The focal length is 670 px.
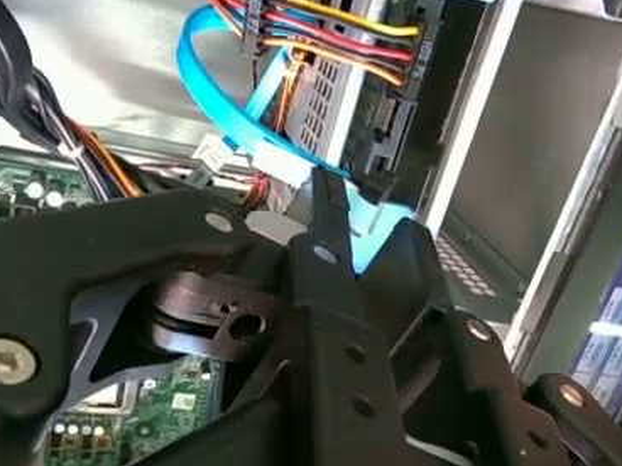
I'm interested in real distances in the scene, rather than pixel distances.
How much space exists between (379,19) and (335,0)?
0.047 meters

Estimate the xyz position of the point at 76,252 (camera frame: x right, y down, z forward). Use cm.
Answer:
(-3.1, 0.3, 8.9)

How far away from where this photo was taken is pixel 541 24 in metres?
0.284

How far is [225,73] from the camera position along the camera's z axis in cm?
34.4

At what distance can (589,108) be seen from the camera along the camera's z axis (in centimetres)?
24.6

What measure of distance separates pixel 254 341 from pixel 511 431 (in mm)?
45

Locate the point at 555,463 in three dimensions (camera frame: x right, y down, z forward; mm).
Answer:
(33, 31, 89)

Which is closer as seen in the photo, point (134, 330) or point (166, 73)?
point (134, 330)

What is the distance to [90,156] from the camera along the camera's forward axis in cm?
27.4

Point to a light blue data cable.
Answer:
(264, 93)

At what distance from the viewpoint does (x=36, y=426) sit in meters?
0.067

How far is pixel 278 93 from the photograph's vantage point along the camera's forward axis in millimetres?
283

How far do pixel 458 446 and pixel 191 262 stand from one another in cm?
5.0

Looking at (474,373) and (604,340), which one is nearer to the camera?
(474,373)

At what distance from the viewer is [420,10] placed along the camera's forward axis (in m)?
0.200

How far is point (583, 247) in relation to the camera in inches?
8.73

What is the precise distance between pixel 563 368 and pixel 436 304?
13.0 cm

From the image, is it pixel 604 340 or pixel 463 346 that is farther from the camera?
pixel 604 340
